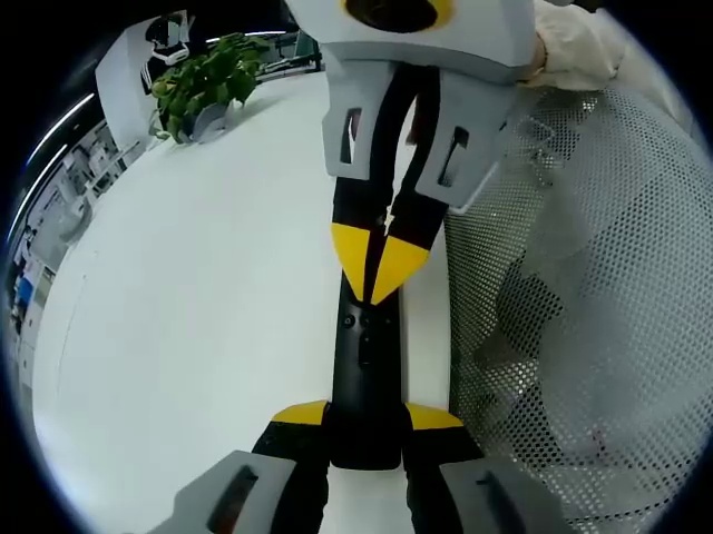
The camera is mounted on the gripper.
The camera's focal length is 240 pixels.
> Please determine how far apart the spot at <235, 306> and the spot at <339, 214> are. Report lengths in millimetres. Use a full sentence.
The 3D distance between the spot at <235, 306> and the spot at <339, 214> comes to 112 mm.
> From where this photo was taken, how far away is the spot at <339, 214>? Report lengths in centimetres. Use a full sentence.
The depth of the spot at <339, 214> is 10.9 cm.
